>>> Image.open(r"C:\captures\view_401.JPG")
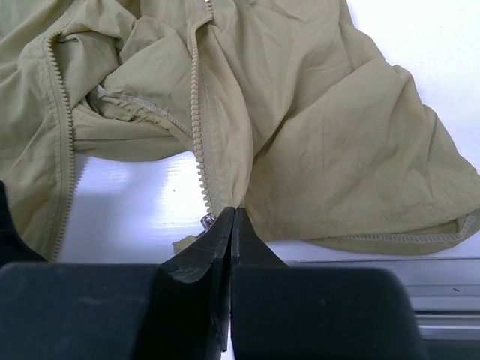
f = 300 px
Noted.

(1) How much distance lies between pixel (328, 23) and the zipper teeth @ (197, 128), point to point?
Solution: Best guess: 12.2 cm.
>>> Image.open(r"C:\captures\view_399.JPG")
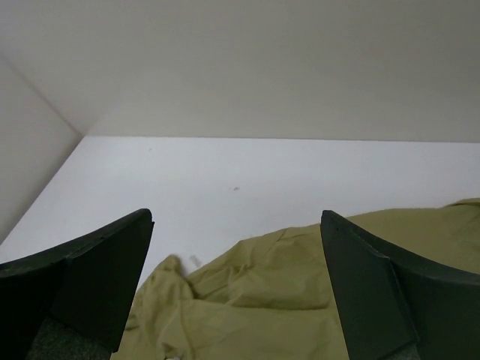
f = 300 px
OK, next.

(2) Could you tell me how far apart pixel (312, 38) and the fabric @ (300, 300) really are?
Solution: 39.1 cm
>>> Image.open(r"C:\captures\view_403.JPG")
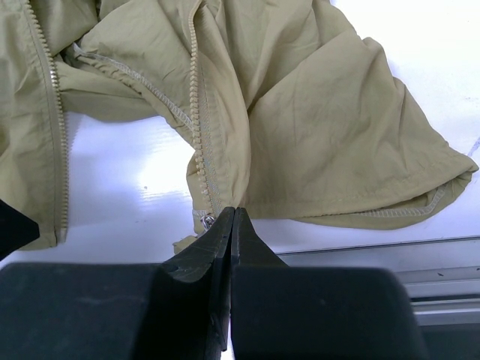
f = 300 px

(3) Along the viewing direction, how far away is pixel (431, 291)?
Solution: About 20.6 cm from the camera.
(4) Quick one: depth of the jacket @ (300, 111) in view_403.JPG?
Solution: 20.7 cm or so.
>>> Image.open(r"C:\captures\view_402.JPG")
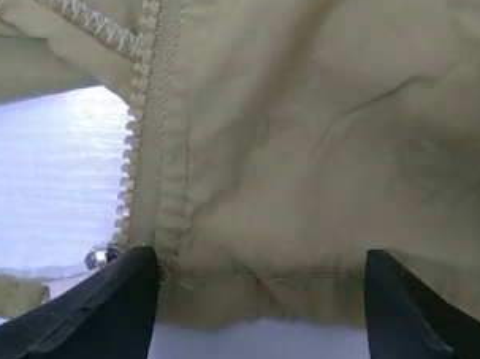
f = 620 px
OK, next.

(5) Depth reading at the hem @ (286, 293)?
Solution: About 14.8 cm.
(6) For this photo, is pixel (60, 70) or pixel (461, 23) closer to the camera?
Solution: Should be pixel (461, 23).
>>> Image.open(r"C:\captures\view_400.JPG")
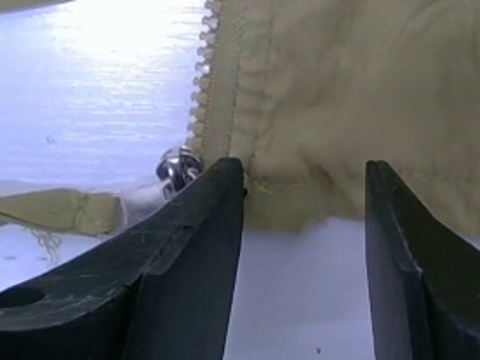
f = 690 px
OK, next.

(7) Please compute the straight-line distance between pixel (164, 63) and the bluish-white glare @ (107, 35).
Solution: Straight line: 1.4 cm.
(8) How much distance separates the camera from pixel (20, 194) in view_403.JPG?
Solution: Maybe 25.0 cm.
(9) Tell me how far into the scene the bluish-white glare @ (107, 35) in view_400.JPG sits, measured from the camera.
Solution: Roughly 15.8 cm.
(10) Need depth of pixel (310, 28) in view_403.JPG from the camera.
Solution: Its depth is about 21.3 cm.
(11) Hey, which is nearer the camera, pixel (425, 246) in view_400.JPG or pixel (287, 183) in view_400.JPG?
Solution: That would be pixel (425, 246) in view_400.JPG.
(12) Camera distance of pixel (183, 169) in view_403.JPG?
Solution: Somewhere near 23.9 cm.
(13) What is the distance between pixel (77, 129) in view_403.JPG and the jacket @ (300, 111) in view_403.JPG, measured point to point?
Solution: Close to 19.4 cm.
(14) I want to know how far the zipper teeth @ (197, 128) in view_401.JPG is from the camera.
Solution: That's 19.8 cm.
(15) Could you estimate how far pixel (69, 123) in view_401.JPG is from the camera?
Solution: I'd estimate 24.3 cm.
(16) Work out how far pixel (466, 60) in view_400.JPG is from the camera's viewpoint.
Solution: 14.4 cm.
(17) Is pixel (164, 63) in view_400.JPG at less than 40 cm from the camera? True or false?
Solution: true
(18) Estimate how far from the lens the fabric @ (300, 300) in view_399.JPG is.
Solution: The camera is 41.6 cm from the fabric @ (300, 300) in view_399.JPG.
